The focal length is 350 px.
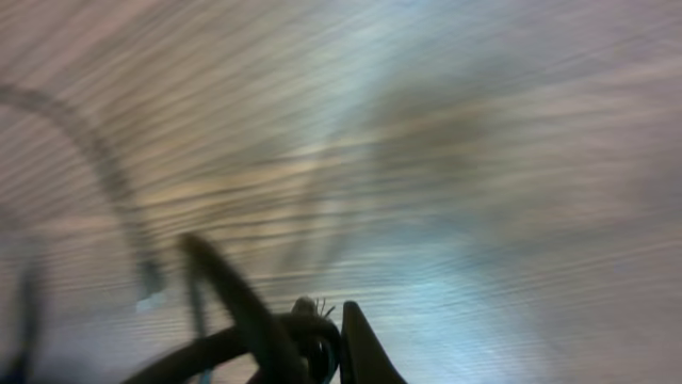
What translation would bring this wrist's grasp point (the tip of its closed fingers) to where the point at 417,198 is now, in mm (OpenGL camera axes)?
(43, 30, -91)

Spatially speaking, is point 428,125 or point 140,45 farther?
point 140,45

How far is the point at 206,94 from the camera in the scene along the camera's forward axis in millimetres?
197

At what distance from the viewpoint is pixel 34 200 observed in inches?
9.86

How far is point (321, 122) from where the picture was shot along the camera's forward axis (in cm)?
18.6

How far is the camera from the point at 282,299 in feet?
0.74

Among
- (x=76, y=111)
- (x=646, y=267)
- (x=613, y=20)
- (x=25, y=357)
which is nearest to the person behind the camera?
(x=613, y=20)

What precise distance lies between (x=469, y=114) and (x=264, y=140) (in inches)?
4.32

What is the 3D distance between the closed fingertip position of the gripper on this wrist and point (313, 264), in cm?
11.9

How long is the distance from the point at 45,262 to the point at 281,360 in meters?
0.30

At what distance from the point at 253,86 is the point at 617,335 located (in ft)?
0.78

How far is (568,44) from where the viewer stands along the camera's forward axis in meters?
0.15

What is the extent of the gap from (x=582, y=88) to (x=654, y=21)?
0.03 metres

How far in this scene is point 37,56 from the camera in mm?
216

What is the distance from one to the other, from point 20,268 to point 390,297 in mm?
294

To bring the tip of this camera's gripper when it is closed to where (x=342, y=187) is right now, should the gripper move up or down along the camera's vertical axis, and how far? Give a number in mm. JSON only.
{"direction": "up", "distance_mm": 37}

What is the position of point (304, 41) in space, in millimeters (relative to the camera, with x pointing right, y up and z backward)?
(-17, 76, -176)

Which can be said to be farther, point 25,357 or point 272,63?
point 25,357

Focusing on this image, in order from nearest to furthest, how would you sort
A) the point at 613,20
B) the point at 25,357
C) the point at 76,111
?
1. the point at 613,20
2. the point at 76,111
3. the point at 25,357

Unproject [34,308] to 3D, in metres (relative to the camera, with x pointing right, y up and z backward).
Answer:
(-0.252, -0.098, -0.285)

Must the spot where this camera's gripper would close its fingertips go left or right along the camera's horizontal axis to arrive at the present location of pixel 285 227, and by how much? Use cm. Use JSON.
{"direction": "left", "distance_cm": 3.2}

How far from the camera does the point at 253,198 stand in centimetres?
20.9

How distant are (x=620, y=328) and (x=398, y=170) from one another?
0.14 meters

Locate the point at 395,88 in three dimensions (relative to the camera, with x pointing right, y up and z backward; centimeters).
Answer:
(2.9, 5.1, -17.3)

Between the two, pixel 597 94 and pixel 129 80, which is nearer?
pixel 597 94

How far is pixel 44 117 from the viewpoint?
0.747 feet

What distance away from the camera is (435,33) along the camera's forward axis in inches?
6.38
